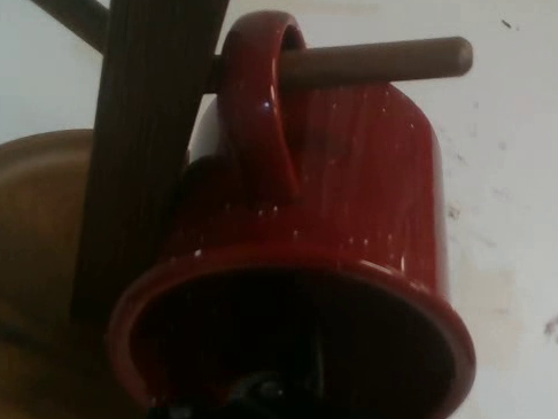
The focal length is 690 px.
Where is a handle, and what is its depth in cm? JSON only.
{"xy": [249, 102], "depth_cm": 16.1}
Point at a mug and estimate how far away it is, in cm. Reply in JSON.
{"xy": [308, 227], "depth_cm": 16.7}
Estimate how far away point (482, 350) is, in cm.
33.0
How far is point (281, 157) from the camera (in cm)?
16.7
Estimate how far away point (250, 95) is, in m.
0.16
